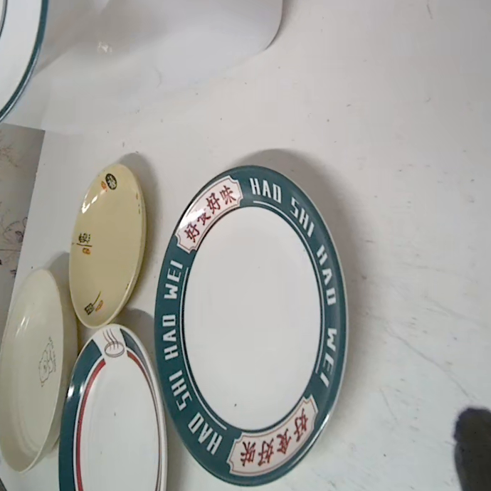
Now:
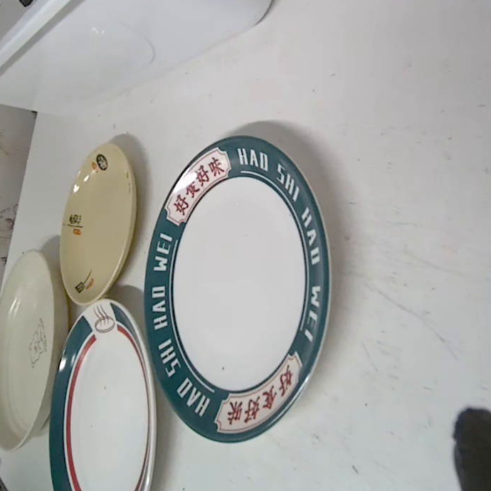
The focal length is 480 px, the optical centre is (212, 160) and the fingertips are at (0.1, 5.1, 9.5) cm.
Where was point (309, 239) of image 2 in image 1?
[324, 278]
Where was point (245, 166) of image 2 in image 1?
[258, 197]
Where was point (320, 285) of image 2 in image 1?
[336, 327]
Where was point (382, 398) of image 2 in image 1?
[402, 449]
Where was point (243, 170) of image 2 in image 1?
[256, 200]
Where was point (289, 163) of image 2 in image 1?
[303, 197]
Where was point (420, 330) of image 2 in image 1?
[441, 381]
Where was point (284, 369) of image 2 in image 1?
[299, 412]
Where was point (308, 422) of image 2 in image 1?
[324, 469]
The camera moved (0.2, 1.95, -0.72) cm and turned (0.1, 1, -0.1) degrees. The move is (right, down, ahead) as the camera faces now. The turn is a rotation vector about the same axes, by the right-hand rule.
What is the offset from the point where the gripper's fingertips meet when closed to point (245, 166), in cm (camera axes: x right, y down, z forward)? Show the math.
Match in image 1: (258, 197)
Lens distortion: small, but non-square pixels can throw off triangulation
Estimated depth ≈ 33.4 cm
Right of the camera = (x - centre x) · depth / focal length = (245 - 212) · 33.4 / 480 = 2.3 cm
Down from the camera = (y - centre y) · depth / focal length = (166 - 160) · 33.4 / 480 = 0.4 cm
From the fingertips = (right, down, depth) - fingertips = (2.3, 0.4, 33.4) - (0.1, 5.1, 9.5) = (2.2, -4.7, 23.9) cm
Between the fingers? no
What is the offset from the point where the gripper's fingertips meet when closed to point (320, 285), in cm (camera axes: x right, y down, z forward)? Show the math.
Match in image 1: (336, 327)
Lens distortion: small
Corrected for the turn = (336, 327) rotated by (-0.1, -1, 0.1) degrees = (327, 327)
Disparity in y = 327 - 285 = 42 px
Pixels from centre = 327 - 160 = 167 px
Depth = (focal length · move down - pixels from centre · move ahead) / disparity = (480 · 1.95 - 167 · (-0.72)) / 42 = (936 - (-120.24)) / 42 = 1056.24 / 42 = 25.1 cm
Right of the camera ≈ 5.6 cm
Down from the camera ≈ 6.1 cm
From the fingertips = (right, down, depth) - fingertips = (5.6, 6.1, 25.1) - (0.1, 5.1, 9.5) = (5.5, 1.0, 15.6) cm
Between the fingers? no
